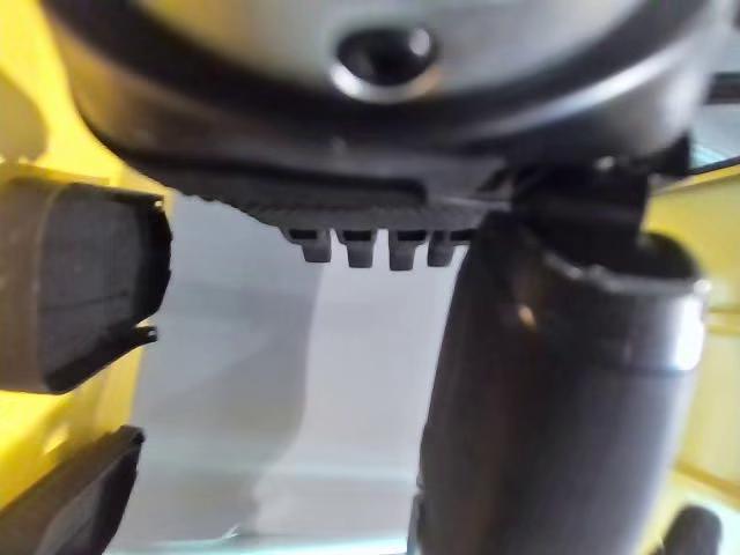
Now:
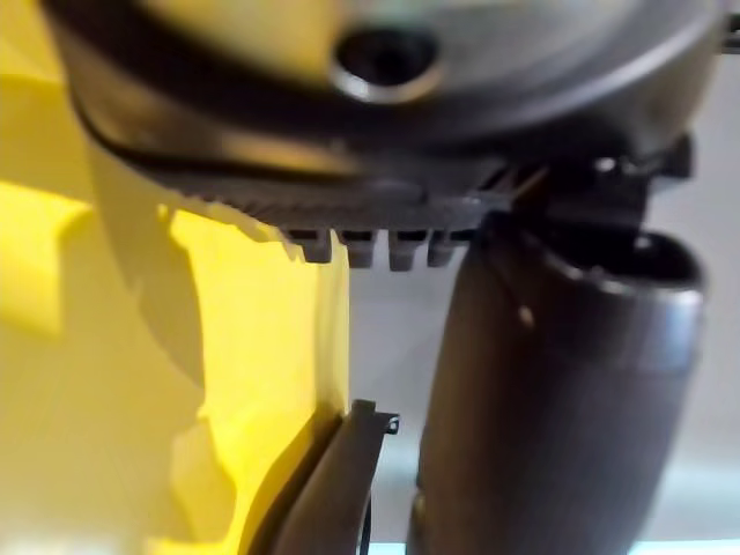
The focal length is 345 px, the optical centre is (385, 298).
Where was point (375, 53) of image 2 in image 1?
on the gripper
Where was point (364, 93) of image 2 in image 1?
moved
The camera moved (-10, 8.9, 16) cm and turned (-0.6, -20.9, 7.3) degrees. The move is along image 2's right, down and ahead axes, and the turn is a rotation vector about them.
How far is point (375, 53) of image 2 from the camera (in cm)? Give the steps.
In image 1: it moves with the camera, so can't triangulate
Depth ≈ 4.2 cm
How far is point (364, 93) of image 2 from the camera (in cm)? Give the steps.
In image 1: it moved, so can't triangulate
Depth ≈ 4.4 cm
